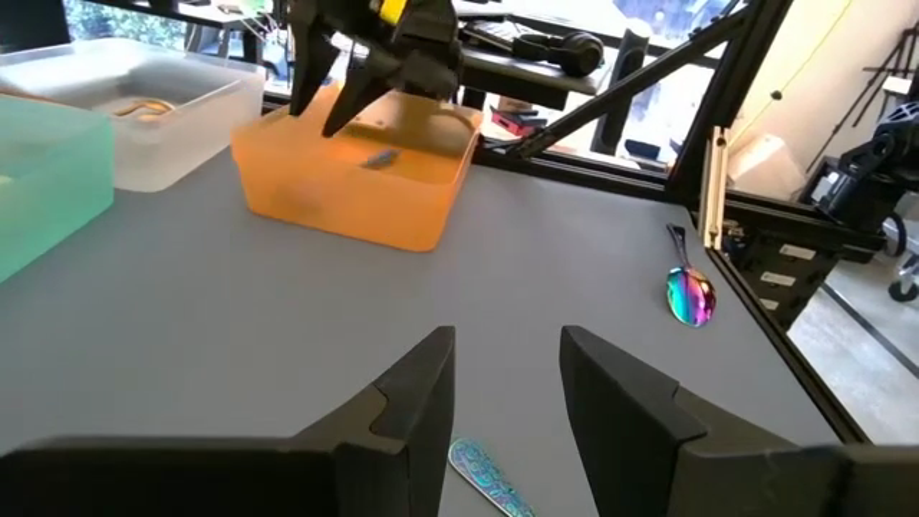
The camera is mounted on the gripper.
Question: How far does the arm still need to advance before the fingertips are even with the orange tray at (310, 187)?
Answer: Close to 25.8 cm.

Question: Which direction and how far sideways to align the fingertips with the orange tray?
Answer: Just about 12.8 cm to the left.

